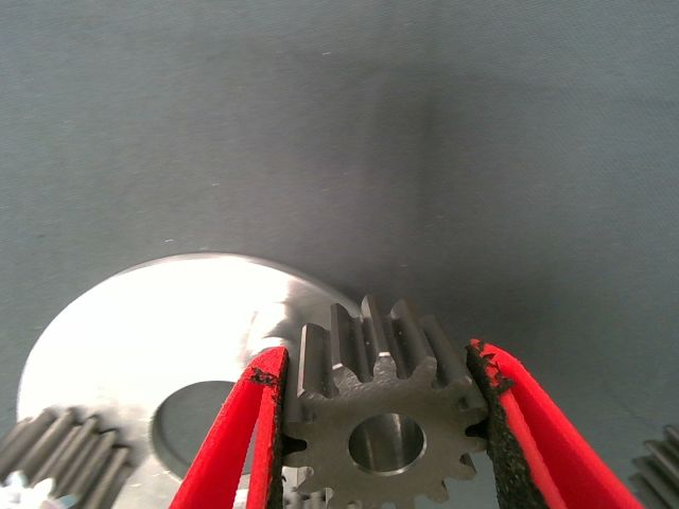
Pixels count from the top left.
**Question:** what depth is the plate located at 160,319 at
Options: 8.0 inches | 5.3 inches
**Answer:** 5.3 inches

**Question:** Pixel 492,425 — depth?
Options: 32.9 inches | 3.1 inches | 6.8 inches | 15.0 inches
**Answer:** 3.1 inches

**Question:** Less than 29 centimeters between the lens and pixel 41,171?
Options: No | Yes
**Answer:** Yes

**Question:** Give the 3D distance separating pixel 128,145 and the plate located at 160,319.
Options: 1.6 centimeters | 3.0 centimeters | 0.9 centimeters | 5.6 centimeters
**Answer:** 5.6 centimeters

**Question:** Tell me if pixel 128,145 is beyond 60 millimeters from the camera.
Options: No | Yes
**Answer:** Yes

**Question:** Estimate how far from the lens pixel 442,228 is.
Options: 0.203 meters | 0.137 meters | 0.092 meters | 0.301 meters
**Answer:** 0.137 meters

